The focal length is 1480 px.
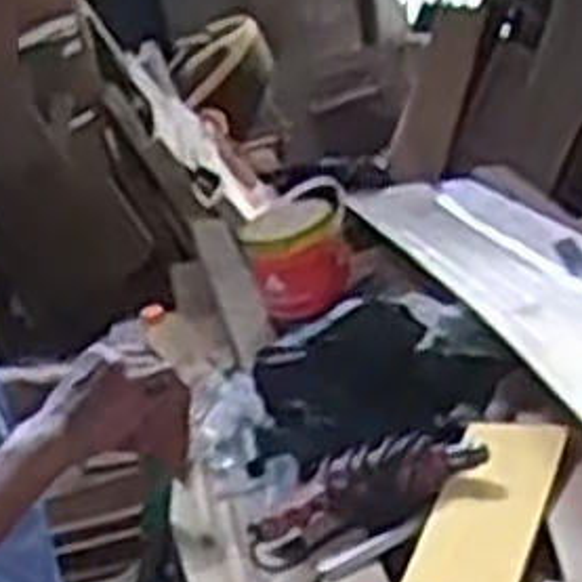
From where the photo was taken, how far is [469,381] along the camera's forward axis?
72.48 inches

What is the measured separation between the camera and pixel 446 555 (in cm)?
152.4

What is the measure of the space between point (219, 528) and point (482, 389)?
370 millimetres

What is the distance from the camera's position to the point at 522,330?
6.077 ft

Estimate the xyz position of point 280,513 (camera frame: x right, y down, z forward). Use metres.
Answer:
(-0.012, 0.249, 1.648)

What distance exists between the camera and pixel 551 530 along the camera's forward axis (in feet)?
5.024

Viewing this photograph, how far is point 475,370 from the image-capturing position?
1.841 meters

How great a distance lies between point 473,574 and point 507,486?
0.456ft

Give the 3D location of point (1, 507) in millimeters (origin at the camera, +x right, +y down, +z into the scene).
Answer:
(-262, 196, 1345)

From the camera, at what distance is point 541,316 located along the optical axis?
74.45 inches

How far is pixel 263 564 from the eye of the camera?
1.667 metres

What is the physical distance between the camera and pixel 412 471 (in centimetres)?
164.0

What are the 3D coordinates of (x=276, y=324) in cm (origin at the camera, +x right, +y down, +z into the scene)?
(-2.2, 5.3, 230.1)

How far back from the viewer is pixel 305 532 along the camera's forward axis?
165.6 cm
